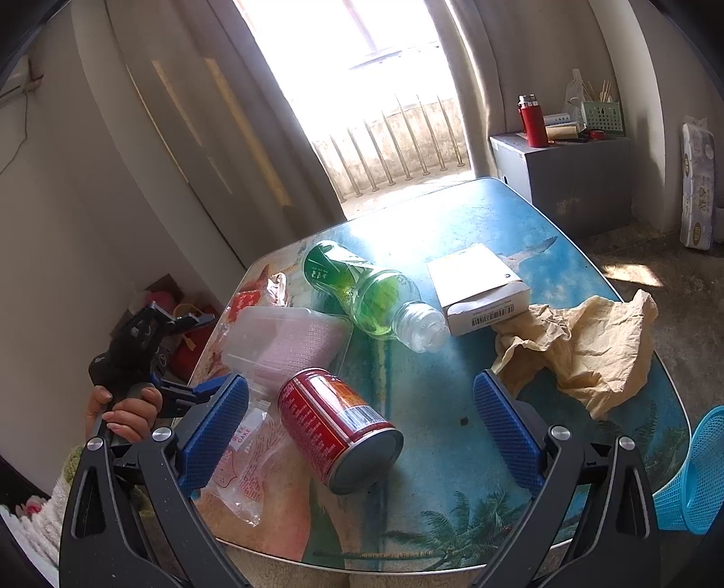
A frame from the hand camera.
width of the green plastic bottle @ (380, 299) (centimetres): 6.9
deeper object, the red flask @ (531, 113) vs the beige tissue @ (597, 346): red flask
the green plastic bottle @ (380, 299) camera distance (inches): 10.4
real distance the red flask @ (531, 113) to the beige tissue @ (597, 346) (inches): 35.3
